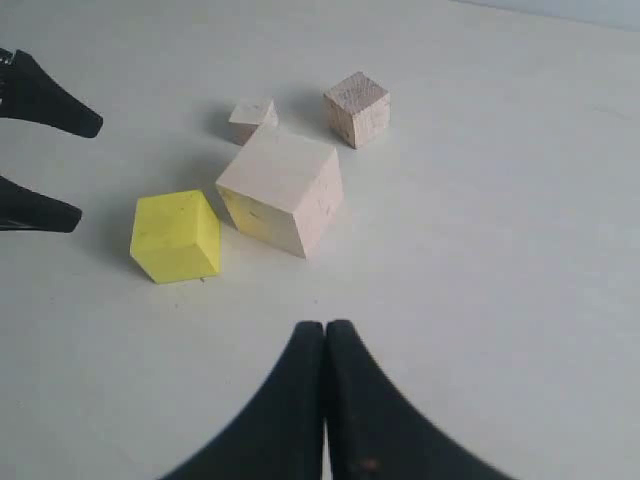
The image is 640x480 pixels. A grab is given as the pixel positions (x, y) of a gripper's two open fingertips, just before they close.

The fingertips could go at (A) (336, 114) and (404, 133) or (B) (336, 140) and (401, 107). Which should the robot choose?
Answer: B

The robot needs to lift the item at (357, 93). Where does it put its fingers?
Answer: [[327, 133], [395, 101]]

